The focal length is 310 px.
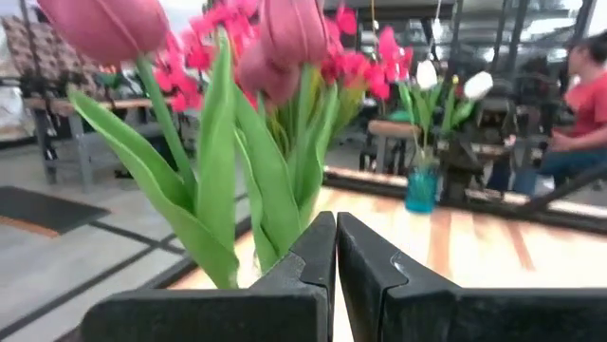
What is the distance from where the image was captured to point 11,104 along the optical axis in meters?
3.821

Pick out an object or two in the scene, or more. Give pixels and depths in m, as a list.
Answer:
- maroon buds (284,38): 0.146 m

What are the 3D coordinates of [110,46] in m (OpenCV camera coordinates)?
(-0.082, -0.053, 0.127)

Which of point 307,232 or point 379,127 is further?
point 379,127

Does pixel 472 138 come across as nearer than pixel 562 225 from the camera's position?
Yes

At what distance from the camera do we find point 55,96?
2960 mm

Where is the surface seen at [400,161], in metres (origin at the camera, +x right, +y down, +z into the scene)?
(0.985, -0.127, 3.218)

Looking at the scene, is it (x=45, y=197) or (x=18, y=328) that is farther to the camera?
(x=45, y=197)

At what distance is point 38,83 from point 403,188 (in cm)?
367.8

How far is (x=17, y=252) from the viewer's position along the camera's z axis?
2033 millimetres

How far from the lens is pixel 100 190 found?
10.159 ft

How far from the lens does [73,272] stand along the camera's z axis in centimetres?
184.6

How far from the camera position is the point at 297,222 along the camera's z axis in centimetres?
16.4

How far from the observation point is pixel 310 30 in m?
0.146

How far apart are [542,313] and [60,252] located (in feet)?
8.750

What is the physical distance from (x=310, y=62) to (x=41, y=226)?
303.5cm

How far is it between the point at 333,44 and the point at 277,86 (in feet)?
0.551

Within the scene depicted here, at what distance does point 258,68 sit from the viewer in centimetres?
16.4
